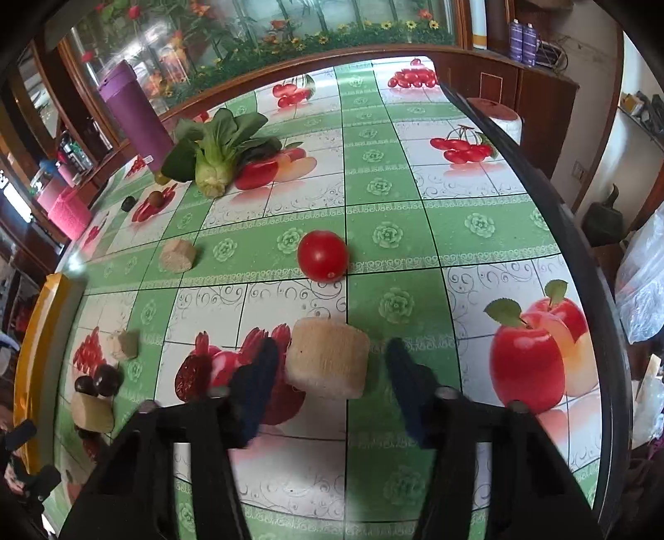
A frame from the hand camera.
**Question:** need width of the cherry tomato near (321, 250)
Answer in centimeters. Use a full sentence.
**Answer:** In reality, the cherry tomato near (321, 250) is 2.9 cm wide.

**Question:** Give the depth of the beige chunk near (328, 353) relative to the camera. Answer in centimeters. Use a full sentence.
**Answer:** Along the camera's viewing axis, the beige chunk near (328, 353) is 10.0 cm out.

